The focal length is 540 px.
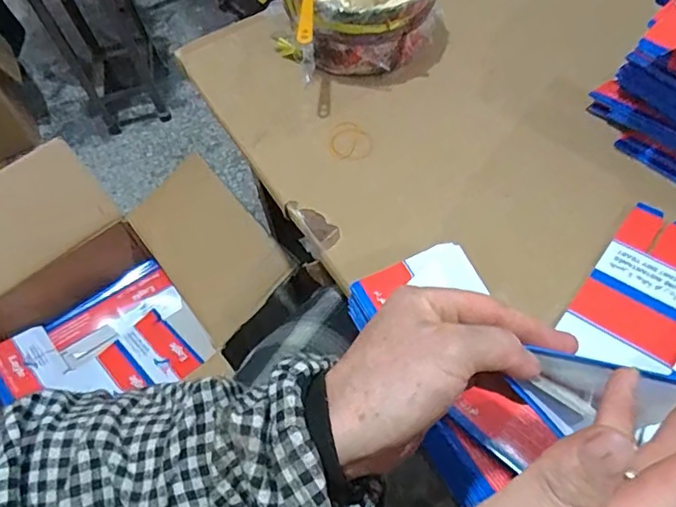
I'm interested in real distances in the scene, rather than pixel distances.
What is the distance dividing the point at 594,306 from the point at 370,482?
280 millimetres

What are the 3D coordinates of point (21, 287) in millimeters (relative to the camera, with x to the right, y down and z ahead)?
(-604, 66, 1036)

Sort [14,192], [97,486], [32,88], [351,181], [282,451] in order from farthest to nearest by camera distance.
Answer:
1. [32,88]
2. [14,192]
3. [351,181]
4. [97,486]
5. [282,451]

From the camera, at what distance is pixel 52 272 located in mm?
1061

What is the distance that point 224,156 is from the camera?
1.641 meters

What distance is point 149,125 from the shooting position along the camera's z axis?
1.797m

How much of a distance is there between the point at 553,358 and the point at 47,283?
104.5cm

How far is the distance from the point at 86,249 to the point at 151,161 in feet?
2.392

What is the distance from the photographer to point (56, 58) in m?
2.056

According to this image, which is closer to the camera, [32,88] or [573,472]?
[573,472]

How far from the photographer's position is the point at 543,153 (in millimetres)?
559

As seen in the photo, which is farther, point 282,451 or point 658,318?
point 658,318

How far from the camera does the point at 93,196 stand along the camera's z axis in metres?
1.074

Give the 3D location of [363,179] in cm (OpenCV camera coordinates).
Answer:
(2.7, -7.7, 56.7)

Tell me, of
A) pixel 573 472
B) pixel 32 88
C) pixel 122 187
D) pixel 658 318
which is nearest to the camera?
pixel 573 472

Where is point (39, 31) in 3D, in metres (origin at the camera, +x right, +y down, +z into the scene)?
(-1.309, -0.976, 2.382)

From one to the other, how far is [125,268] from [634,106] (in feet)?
3.110

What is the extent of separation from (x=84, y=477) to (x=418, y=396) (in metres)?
0.161

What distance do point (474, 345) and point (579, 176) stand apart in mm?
370

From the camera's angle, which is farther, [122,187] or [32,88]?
[32,88]

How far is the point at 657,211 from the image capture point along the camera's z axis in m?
0.499

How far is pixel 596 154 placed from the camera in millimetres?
551

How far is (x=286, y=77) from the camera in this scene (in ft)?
2.181
